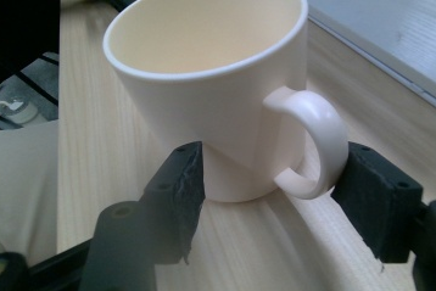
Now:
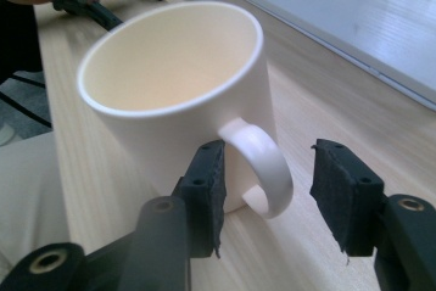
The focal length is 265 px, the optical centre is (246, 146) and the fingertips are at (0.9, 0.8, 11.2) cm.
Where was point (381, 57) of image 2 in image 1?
[427, 72]
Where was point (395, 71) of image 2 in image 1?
out of view
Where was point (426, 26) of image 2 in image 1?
out of view
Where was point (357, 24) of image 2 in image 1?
[401, 32]
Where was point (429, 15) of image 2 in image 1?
out of view
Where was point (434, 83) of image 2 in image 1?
out of view
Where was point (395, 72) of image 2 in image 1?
out of view
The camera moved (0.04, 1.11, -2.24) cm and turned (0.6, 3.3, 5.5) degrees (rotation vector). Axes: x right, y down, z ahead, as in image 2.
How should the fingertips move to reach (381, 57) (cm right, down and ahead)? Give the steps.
Same point in image 1: (427, 72)
Lens distortion: small
Without the rotation = (427, 72) rotated by (-0.6, -3.3, -5.5) degrees = (398, 62)
Parallax in x = 398 − 381 = 17 px
Pixels from centre = 398 − 246 = 152 px
Depth = (focal length × move right − pixels from centre × move ahead) ÷ parallax = (265 × 0.04 − 152 × (-2.24)) ÷ 17 = (10.6 − (-340.48)) ÷ 17 = 351.08 ÷ 17 = 20.7 cm
Right of the camera = (x − centre x) × depth ÷ focal length = (381 − 246) × 20.7 ÷ 265 = 10.5 cm
Down from the camera = (y − centre y) × depth ÷ focal length = (57 − 146) × 20.7 ÷ 265 = -7.0 cm
From the fingertips = (right, down, depth) − fingertips = (10.5, -7.0, 20.7) − (0.9, 0.8, 11.2) = (9.6, -7.8, 9.5) cm
Would closing now pinch that exact spot? no
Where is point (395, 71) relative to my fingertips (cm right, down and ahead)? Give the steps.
Same point in image 1: out of view, so can't triangulate
Depth by eye ≈ 19.3 cm
Right of the camera ≈ 11.0 cm
Down from the camera ≈ -5.6 cm
From the fingertips = (right, down, depth) − fingertips = (11.0, -5.6, 19.3) − (0.9, 0.8, 11.2) = (10.1, -6.4, 8.1) cm
Would closing now pinch that exact spot? no
